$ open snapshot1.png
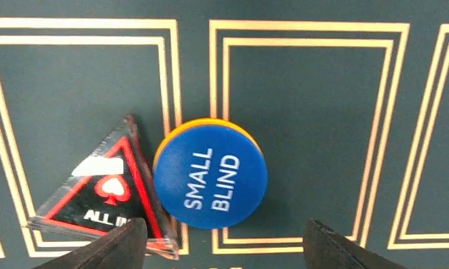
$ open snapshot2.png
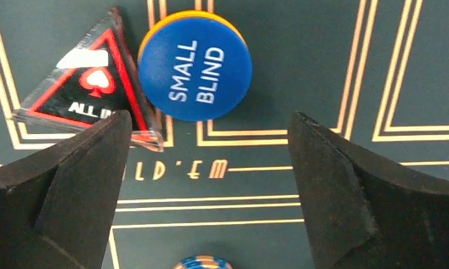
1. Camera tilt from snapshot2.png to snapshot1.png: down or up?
Up.
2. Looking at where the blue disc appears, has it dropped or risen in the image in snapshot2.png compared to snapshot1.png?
Risen.
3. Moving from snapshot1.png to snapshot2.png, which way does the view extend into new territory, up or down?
Down.
